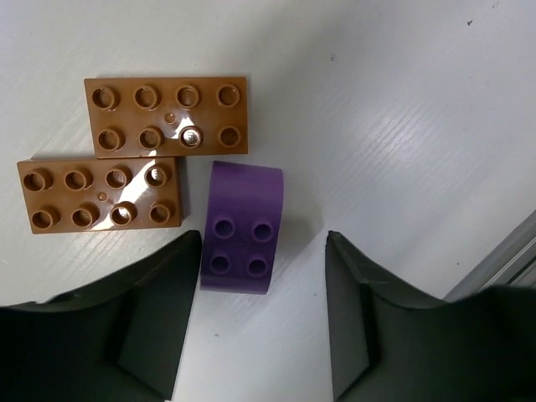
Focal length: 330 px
**The small purple brick — how wide is it in reality?**
30 mm

**The length of the small purple brick is what?**
56 mm

**How far does the white counter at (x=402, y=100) sit from the small purple brick at (x=243, y=228)?**
93 mm

